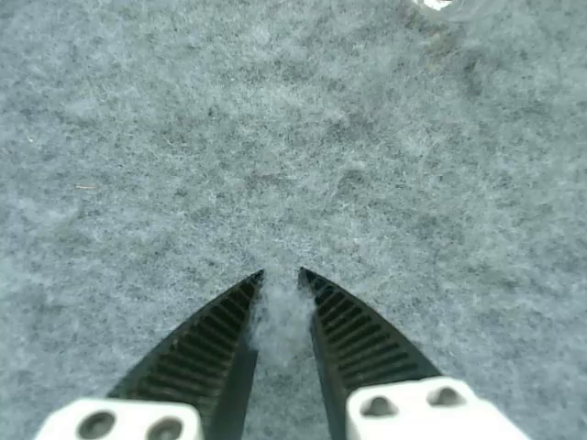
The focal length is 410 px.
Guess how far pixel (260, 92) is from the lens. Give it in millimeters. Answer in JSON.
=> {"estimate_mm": 140}
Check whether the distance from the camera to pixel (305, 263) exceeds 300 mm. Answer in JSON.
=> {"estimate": false}
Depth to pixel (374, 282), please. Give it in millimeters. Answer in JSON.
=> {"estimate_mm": 133}
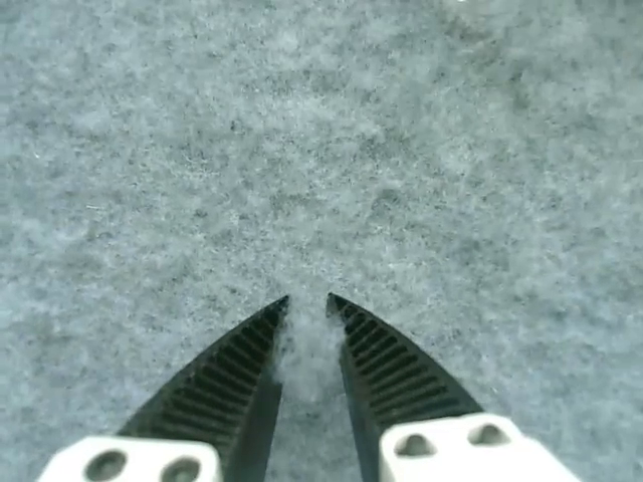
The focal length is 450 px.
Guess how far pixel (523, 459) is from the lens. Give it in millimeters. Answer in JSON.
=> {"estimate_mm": 71}
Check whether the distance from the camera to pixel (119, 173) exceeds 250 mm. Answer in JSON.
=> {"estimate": false}
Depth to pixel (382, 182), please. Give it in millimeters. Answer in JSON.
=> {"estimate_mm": 137}
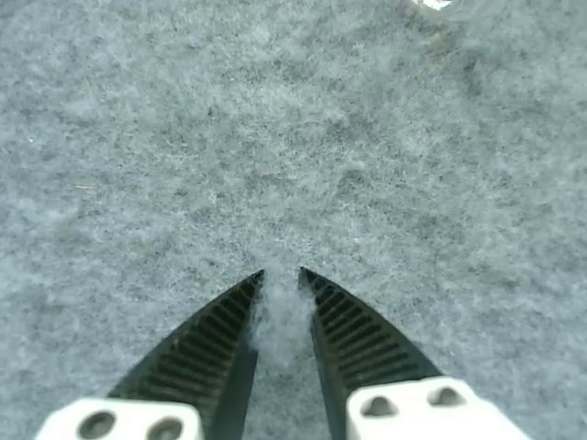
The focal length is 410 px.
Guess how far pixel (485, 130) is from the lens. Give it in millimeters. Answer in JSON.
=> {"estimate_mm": 137}
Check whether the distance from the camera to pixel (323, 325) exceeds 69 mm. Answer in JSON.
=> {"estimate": true}
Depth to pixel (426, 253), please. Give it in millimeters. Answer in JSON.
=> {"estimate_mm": 134}
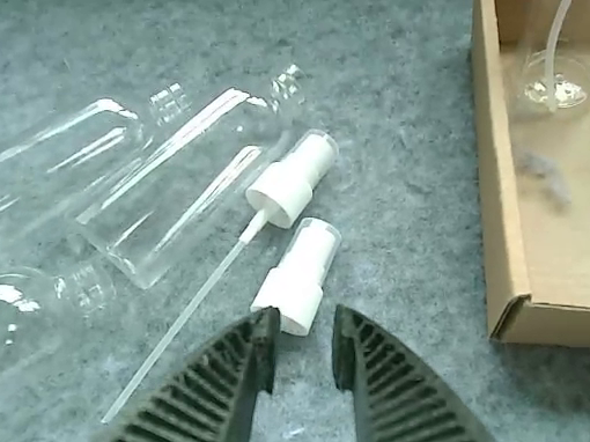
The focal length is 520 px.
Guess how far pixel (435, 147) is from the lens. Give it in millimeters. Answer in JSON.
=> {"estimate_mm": 228}
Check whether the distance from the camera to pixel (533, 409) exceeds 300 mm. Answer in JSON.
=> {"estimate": false}
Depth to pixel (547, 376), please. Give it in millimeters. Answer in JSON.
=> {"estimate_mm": 175}
